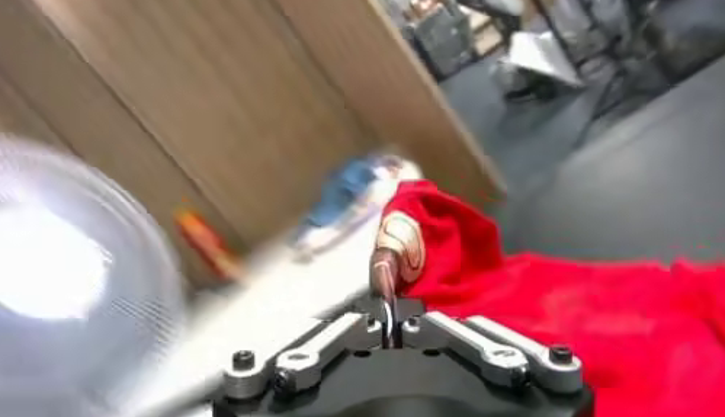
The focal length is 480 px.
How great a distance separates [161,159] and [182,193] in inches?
4.48

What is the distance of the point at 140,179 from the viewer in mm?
1362

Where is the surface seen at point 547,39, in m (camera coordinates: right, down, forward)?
(1.277, -1.165, 3.231)

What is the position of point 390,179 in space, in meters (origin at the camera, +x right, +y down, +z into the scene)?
(0.055, -0.058, 0.949)

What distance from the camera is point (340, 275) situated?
31.05 inches

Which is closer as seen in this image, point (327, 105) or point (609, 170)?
point (609, 170)

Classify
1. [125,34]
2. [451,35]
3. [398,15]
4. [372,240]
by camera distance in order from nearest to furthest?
[372,240] < [125,34] < [451,35] < [398,15]

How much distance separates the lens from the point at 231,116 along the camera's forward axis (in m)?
1.366

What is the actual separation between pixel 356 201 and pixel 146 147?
74.4cm

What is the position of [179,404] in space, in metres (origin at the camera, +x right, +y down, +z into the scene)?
(-0.297, 0.317, 0.785)

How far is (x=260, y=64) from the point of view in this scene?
1345mm

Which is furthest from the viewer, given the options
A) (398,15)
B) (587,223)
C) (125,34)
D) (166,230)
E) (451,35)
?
(398,15)

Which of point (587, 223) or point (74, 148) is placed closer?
point (587, 223)

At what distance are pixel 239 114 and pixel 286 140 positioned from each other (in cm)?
15.5

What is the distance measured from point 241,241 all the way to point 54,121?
602mm

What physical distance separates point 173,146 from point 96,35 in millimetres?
341

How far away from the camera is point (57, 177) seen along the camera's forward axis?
566 mm

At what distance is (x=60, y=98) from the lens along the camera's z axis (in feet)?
4.162

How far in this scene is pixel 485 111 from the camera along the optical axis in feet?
12.957

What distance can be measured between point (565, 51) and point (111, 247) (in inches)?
123.43

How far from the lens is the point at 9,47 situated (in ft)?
3.990

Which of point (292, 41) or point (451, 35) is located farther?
point (451, 35)

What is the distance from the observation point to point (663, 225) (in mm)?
393
